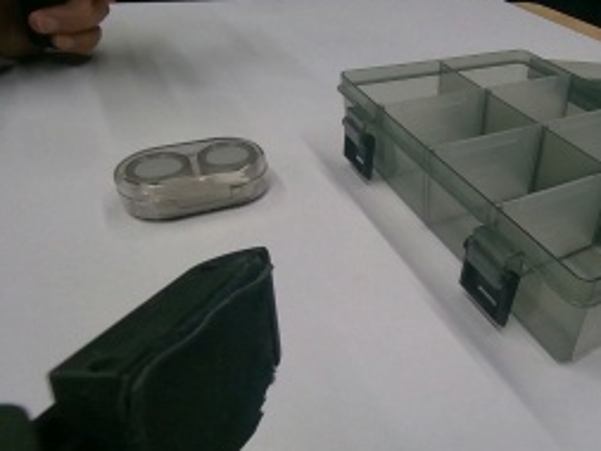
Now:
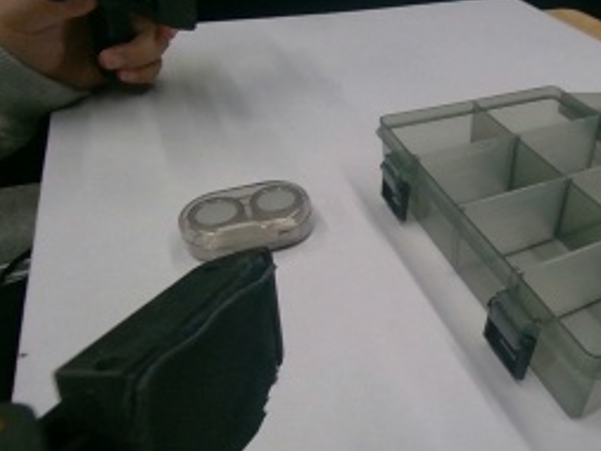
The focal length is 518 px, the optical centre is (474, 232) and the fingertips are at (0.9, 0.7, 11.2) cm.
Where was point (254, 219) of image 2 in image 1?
[202, 174]
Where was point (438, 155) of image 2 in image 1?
[405, 105]
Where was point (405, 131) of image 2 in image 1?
[369, 87]
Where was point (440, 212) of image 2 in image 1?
[408, 159]
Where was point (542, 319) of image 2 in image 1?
[526, 251]
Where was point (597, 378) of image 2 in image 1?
[589, 306]
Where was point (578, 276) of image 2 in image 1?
[560, 217]
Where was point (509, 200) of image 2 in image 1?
[483, 144]
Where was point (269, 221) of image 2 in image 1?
[219, 175]
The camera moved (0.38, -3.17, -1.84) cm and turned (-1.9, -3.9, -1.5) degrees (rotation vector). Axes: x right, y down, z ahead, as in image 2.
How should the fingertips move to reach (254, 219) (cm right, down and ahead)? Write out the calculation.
In image 1: (202, 174)
Lens distortion: small
With the camera's turn undone = (202, 174) rotated by (1.9, 3.9, 1.5) degrees = (246, 152)
Disparity in y = 152 − 219 = -67 px
Pixels from centre = 152 − 232 = -80 px
Depth = (focal length × move down − pixels from centre × move ahead) / disparity = (518 × (-3.17) − (-80) × (-1.84)) / (-67) = (-1642.06 − 147.2) / (-67) = -1789.26 / (-67) = 26.7 cm
Right of the camera = (x − centre x) × depth / focal length = (254 − 474) × 26.7 / 518 = -11.3 cm
Down from the camera = (y − centre y) × depth / focal length = (219 − 232) × 26.7 / 518 = -0.7 cm
Offset = (right, down, depth) − fingertips = (-11.3, -0.7, 26.7) − (0.9, 0.7, 11.2) = (-12.2, -1.4, 15.5) cm
If I closed now, would that point be between the fingertips? no
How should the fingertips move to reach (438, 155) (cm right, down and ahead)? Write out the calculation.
In image 1: (405, 105)
Lens distortion: small
With the camera's turn undone = (405, 105) rotated by (1.9, 3.9, 1.5) degrees = (444, 86)
Disparity in y = 86 − 155 = -69 px
Pixels from centre = 86 − 232 = -146 px
Depth = (focal length × move down − pixels from centre × move ahead) / disparity = (518 × (-3.17) − (-146) × (-1.84)) / (-69) = (-1642.06 − 268.64) / (-69) = -1910.7 / (-69) = 27.7 cm
Right of the camera = (x − centre x) × depth / focal length = (438 − 474) × 27.7 / 518 = -1.9 cm
Down from the camera = (y − centre y) × depth / focal length = (155 − 232) × 27.7 / 518 = -4.1 cm
Offset = (right, down, depth) − fingertips = (-1.9, -4.1, 27.7) − (0.9, 0.7, 11.2) = (-2.8, -4.8, 16.5) cm
If I closed now, would that point be between the fingertips? no
